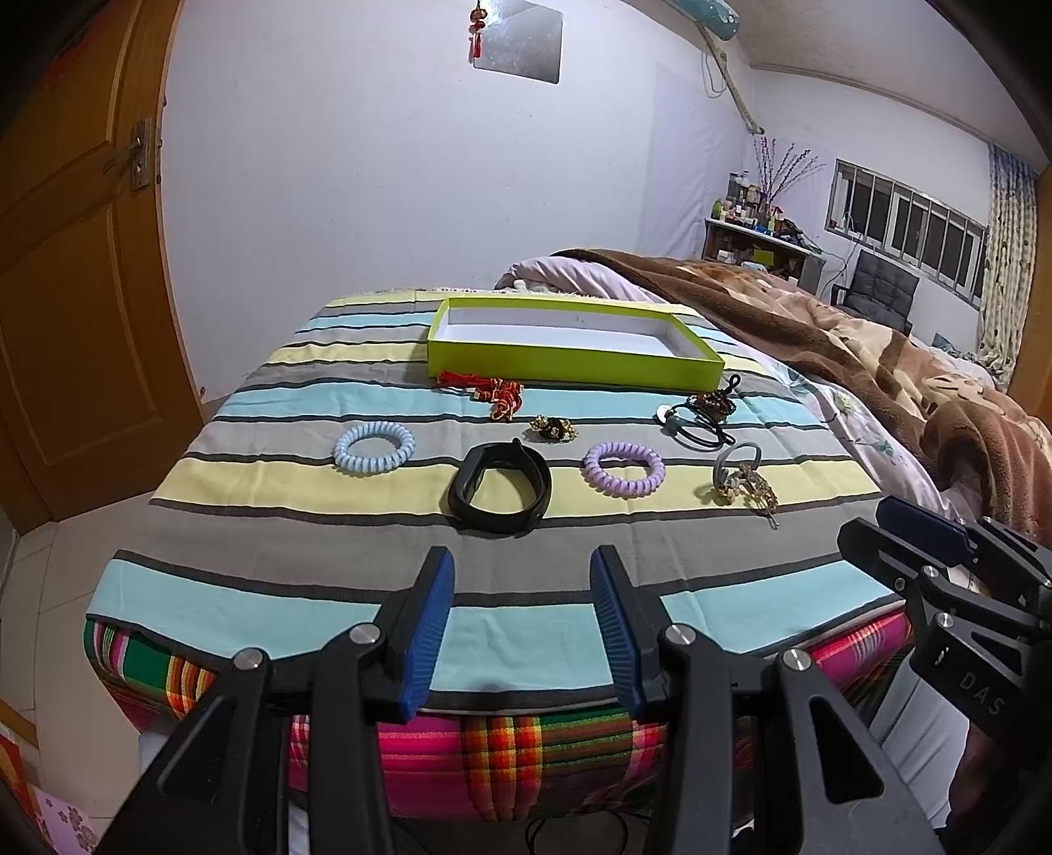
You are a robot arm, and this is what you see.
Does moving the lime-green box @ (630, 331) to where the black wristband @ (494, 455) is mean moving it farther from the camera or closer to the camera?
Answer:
Closer
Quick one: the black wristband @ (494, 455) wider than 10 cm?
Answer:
No
